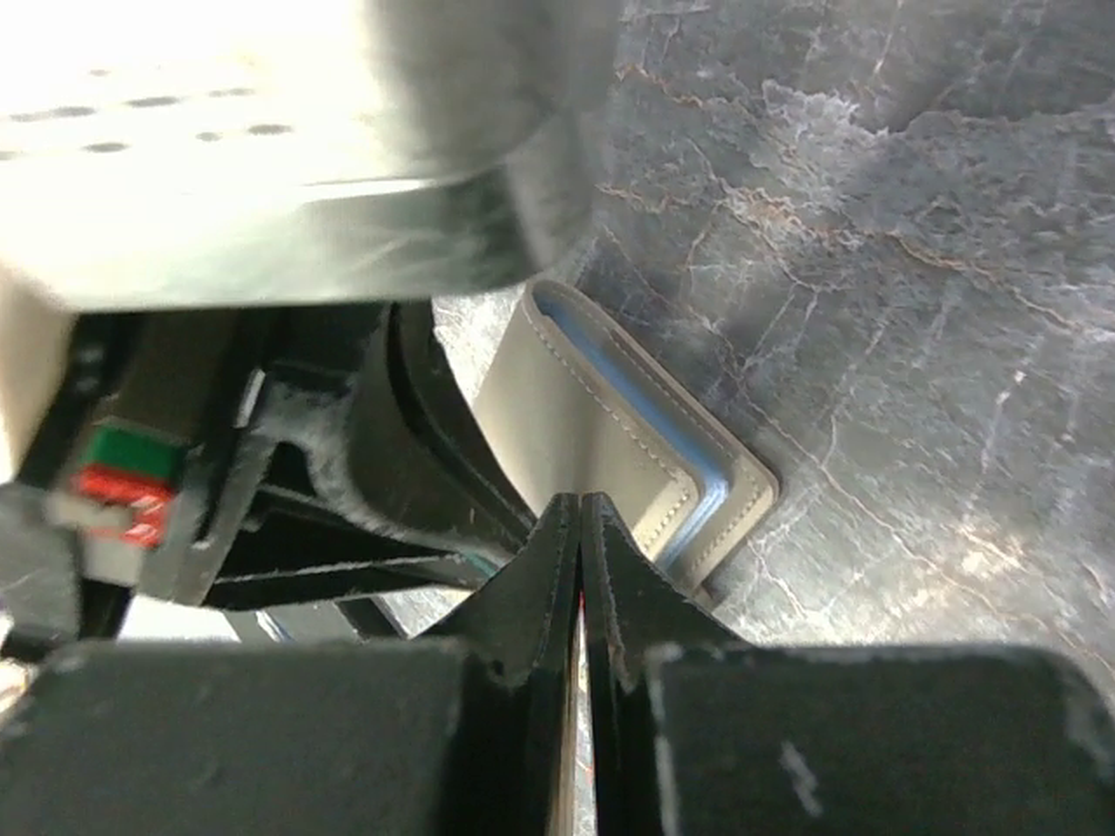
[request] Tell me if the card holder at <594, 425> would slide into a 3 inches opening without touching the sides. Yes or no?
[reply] yes
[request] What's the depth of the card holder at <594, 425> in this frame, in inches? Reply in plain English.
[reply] I'd estimate 7.4 inches.
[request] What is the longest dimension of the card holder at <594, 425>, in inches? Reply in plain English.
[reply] Roughly 3.3 inches.
